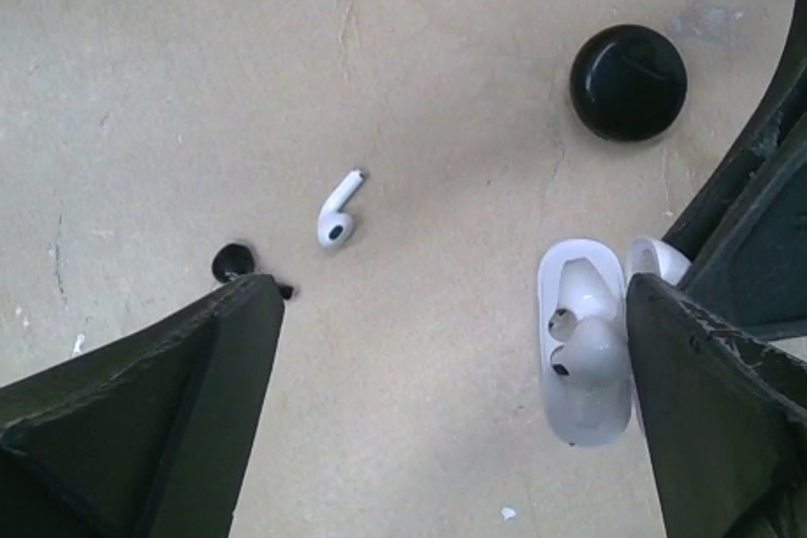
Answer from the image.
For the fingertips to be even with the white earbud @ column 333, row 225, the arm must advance eight centimetres.
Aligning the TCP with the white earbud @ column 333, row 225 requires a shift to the left.
